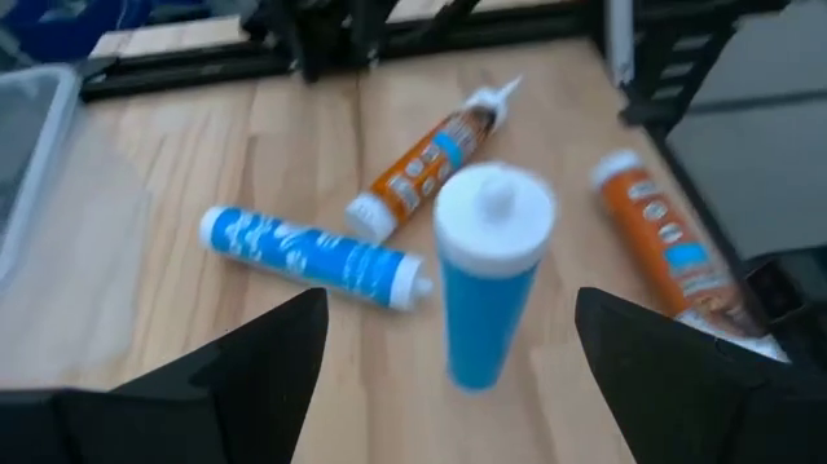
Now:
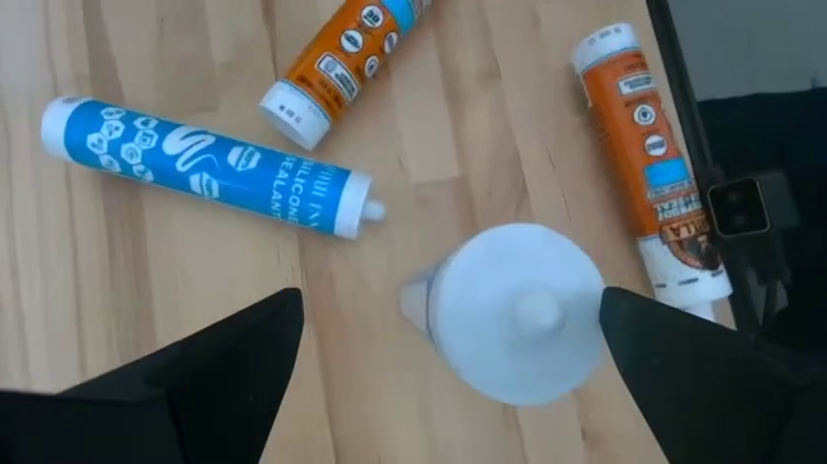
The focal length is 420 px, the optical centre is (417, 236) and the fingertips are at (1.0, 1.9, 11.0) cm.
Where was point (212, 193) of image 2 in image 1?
[301, 267]
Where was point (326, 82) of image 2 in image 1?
[394, 193]
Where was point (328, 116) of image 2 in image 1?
[394, 217]
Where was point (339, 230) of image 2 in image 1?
[394, 299]
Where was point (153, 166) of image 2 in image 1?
[263, 247]
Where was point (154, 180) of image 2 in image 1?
[261, 259]
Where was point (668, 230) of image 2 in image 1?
[698, 306]
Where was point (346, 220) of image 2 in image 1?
[399, 289]
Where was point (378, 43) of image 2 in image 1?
[433, 171]
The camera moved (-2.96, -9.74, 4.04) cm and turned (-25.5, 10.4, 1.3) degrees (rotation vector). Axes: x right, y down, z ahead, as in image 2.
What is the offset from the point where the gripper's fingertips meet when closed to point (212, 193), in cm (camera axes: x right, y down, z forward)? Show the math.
Match in image 1: (301, 267)
Lens distortion: small
Corrected for the turn = (301, 267) rotated by (25.5, -10.4, -1.3) degrees = (199, 71)
Shift in y = 71 - 193 = -122 px
Pixels from centre = 71 - 236 = -165 px
Depth = (focal length · move down - pixels from centre · move ahead) / shift = (420 · (-9.74) - (-165) · 4.04) / (-122) = (-4090.8 - (-666.6)) / (-122) = -3424.2 / (-122) = 28.1 cm
Right of the camera = (x - centre x) · depth / focal length = (212 - 417) · 28.1 / 420 = -13.7 cm
Down from the camera = (y - centre y) · depth / focal length = (193 - 236) · 28.1 / 420 = -2.9 cm
Offset = (right, down, depth) - fingertips = (-13.7, -2.9, 28.1) - (1.0, 1.9, 11.0) = (-14.7, -4.8, 17.1) cm
Between the fingers? no
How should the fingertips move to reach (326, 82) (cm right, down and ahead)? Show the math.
Match in image 1: (394, 193)
Lens distortion: small
Corrected for the turn = (394, 193) rotated by (25.5, -10.4, -1.3) degrees = (300, -24)
Shift in y = -24 - 82 = -106 px
Pixels from centre = -24 - 236 = -260 px
Depth = (focal length · move down - pixels from centre · move ahead) / shift = (420 · (-9.74) - (-260) · 4.04) / (-106) = (-4090.8 - (-1050.4)) / (-106) = -3040.4 / (-106) = 28.7 cm
Right of the camera = (x - centre x) · depth / focal length = (326 - 417) · 28.7 / 420 = -6.2 cm
Down from the camera = (y - centre y) · depth / focal length = (82 - 236) · 28.7 / 420 = -10.5 cm
Offset = (right, down, depth) - fingertips = (-6.2, -10.5, 28.7) - (1.0, 1.9, 11.0) = (-7.2, -12.4, 17.7) cm
Between the fingers? no
